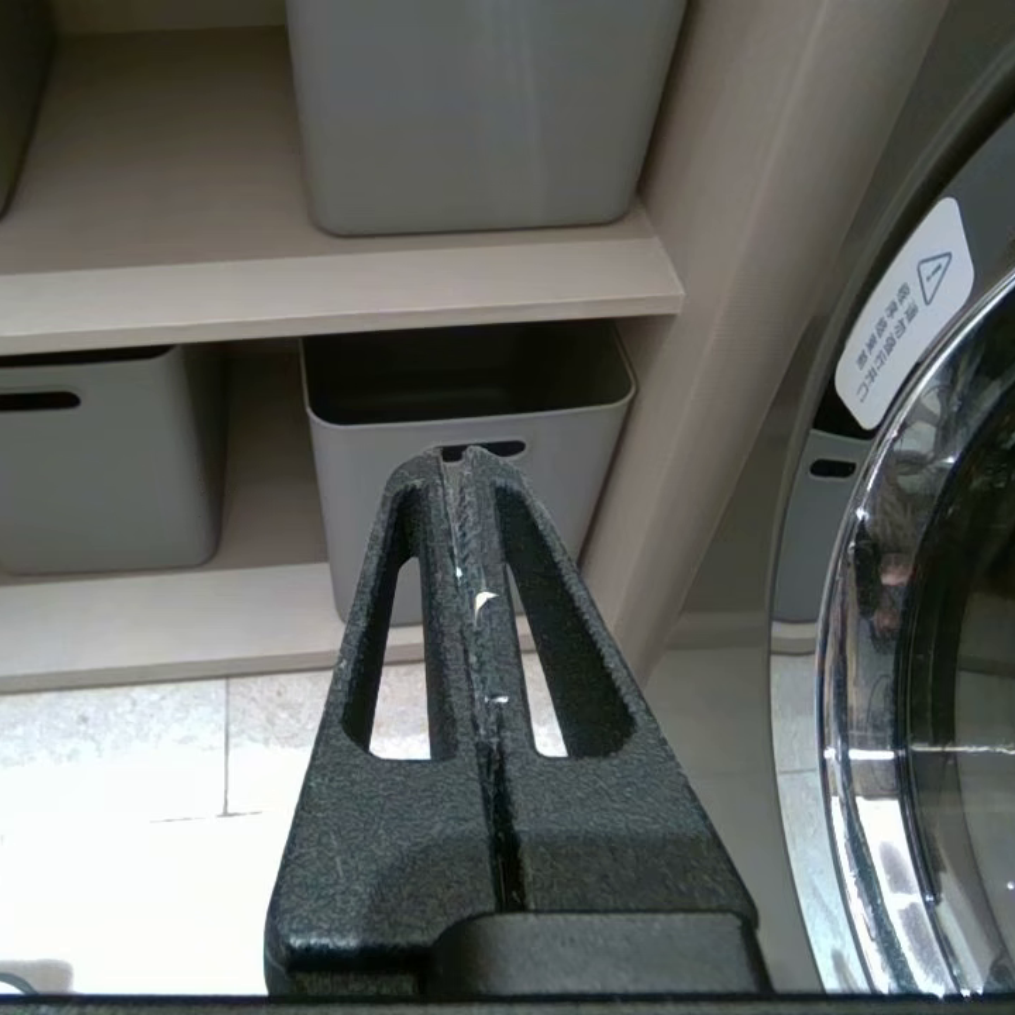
**Question:** Depth estimate for the sticker at (922,291), please. Measure in cm.
**Answer:** 34 cm

**Question:** Guess the length of the sticker at (922,291). Measure in cm.
**Answer:** 8 cm

